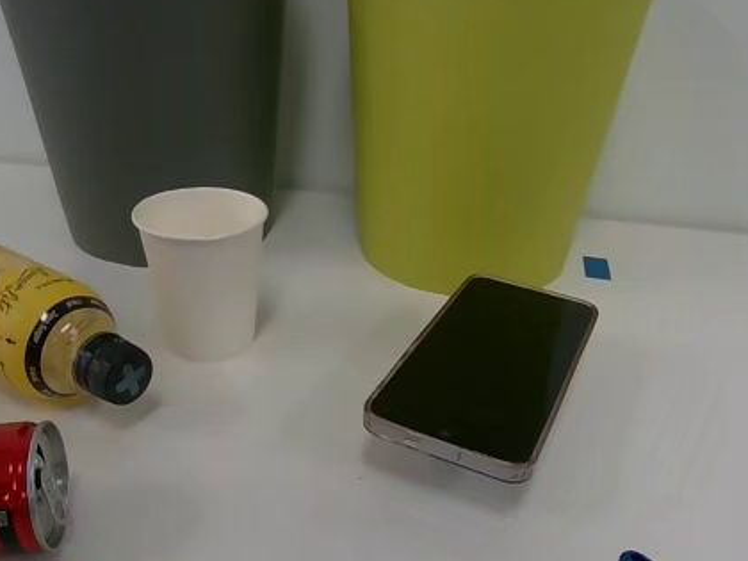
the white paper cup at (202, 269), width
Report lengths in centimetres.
6.1

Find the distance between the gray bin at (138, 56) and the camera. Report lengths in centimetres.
41.3

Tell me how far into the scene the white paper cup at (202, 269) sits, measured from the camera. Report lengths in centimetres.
36.3

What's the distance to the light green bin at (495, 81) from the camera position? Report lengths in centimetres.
39.4

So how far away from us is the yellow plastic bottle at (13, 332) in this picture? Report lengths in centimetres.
33.4

